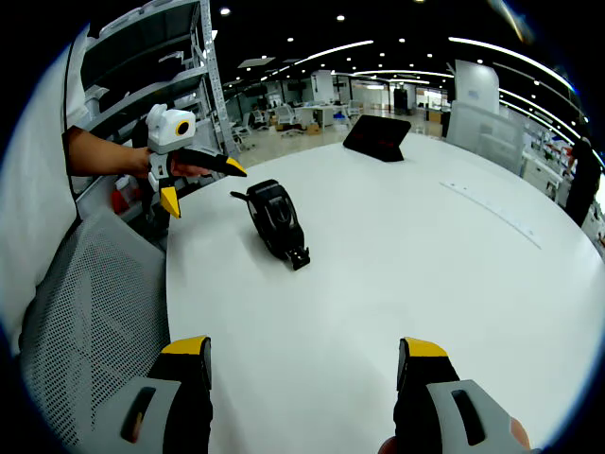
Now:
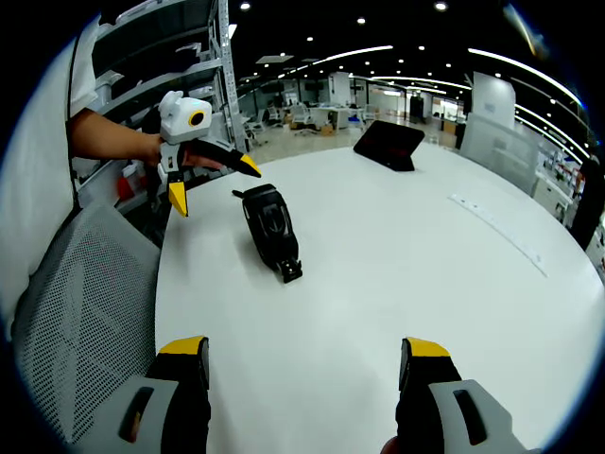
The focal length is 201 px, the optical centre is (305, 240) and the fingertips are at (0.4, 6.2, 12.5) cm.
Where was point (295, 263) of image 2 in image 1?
[303, 251]
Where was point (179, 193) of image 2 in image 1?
[171, 196]
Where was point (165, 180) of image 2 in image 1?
[157, 186]
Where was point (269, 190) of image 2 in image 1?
[273, 184]
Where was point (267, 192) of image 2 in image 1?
[271, 186]
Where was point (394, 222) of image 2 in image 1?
[390, 209]
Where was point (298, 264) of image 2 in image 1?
[305, 251]
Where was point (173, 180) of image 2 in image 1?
[164, 185]
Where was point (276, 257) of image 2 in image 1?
[284, 247]
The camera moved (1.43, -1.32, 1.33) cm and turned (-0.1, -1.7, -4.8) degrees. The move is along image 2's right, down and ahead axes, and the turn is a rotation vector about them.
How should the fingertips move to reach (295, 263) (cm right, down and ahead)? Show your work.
In image 1: (303, 251)
Lens distortion: small
Corrected for the turn = (303, 251) rotated by (0.1, 1.7, 4.8) degrees = (308, 251)
Disparity in x = 308 − 295 = 13 px
Pixels from centre = 308 − 305 = 3 px
Depth = (focal length × move right − pixels from centre × move ahead) / disparity = (201 × 1.43 − 3 × 1.33) / 13 = (287.43 − 3.99) / 13 = 283.44 / 13 = 21.8 cm
Right of the camera = (x − centre x) × depth / focal length = (295 − 305) × 21.8 / 201 = -1.1 cm
Down from the camera = (y − centre y) × depth / focal length = (263 − 240) × 21.8 / 201 = 2.5 cm
From the fingertips = (right, down, depth) − fingertips = (-1.1, 2.5, 21.8) − (0.4, 6.2, 12.5) = (-1.5, -3.7, 9.3) cm
Would the fingertips close on that exact spot? no
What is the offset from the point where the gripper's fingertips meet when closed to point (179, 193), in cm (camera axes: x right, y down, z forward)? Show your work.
In image 1: (171, 196)
Lens distortion: too large to triangulate
Depth ≈ 21.3 cm
Right of the camera ≈ -16.0 cm
Down from the camera ≈ -6.0 cm
From the fingertips = (right, down, depth) − fingertips = (-16.0, -6.0, 21.3) − (0.4, 6.2, 12.5) = (-16.4, -12.2, 8.8) cm
Would the fingertips close on that exact spot? no
